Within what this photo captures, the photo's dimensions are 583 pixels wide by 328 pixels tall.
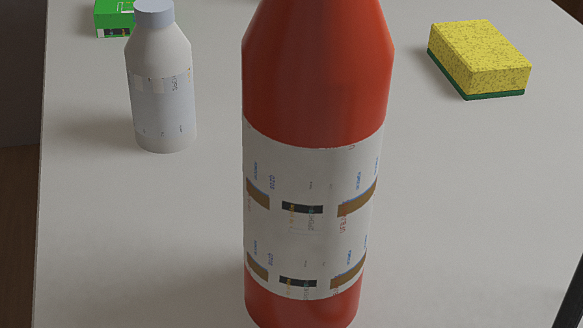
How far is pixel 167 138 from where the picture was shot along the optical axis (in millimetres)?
560

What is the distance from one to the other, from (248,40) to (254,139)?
0.051m

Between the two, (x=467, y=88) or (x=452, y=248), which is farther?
(x=467, y=88)

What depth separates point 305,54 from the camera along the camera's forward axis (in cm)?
30.6

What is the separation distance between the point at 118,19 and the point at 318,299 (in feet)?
1.431

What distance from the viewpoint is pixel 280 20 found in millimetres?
307

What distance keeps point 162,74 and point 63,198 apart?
121mm

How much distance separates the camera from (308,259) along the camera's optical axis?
37.7 cm

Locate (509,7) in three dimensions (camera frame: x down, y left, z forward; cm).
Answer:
(-18.8, -26.2, 81.8)

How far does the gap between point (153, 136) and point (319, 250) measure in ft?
0.774

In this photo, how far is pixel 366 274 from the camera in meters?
0.469

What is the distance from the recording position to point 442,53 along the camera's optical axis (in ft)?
2.245

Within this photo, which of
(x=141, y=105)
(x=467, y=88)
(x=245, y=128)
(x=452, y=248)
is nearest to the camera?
(x=245, y=128)

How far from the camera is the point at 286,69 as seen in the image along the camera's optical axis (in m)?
0.310

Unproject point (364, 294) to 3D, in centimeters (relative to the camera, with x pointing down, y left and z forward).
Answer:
(8.7, -4.8, 45.6)

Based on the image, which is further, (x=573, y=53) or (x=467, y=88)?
(x=573, y=53)

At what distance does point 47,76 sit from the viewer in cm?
65.9
